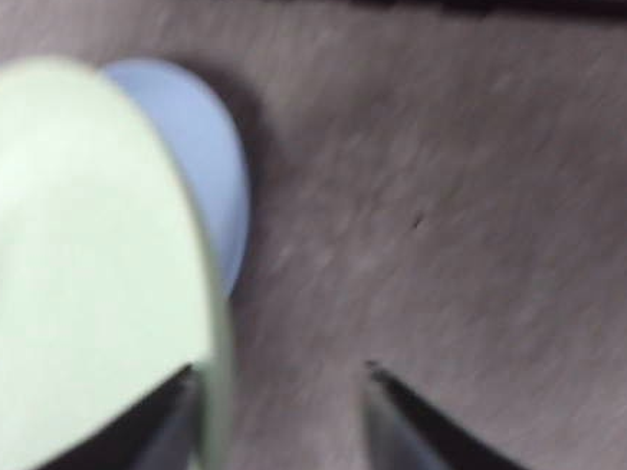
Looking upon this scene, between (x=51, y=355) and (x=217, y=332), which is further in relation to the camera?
(x=51, y=355)

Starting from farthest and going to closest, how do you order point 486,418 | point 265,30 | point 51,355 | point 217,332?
1. point 265,30
2. point 486,418
3. point 51,355
4. point 217,332

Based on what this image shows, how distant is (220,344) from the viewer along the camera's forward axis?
0.125 meters

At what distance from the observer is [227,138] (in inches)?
14.54

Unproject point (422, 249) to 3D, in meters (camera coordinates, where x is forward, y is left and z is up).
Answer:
(0.329, -0.055, -0.007)

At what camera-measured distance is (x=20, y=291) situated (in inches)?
7.59

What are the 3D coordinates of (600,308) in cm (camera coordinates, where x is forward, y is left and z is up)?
(29.2, -12.7, -3.3)

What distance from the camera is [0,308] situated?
0.198 metres

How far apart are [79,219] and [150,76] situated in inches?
9.50

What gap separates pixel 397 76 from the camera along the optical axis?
0.350 meters

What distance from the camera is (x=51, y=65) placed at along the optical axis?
191 mm

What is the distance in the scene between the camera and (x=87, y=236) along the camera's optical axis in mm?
172

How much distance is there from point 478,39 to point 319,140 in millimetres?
96

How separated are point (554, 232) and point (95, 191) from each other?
21.7 centimetres

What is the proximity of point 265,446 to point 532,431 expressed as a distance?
0.139m

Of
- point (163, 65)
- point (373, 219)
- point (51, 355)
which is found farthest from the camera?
point (163, 65)

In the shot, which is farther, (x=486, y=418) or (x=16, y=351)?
(x=486, y=418)

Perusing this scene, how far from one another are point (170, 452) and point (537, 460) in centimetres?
23.7

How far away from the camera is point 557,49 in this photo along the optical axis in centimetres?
31.7

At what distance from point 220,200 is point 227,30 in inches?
4.36

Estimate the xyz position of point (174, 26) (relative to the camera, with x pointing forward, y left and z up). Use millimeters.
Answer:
(419, 89, 134)

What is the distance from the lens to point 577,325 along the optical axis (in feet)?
0.966

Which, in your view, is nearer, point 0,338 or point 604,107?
point 0,338
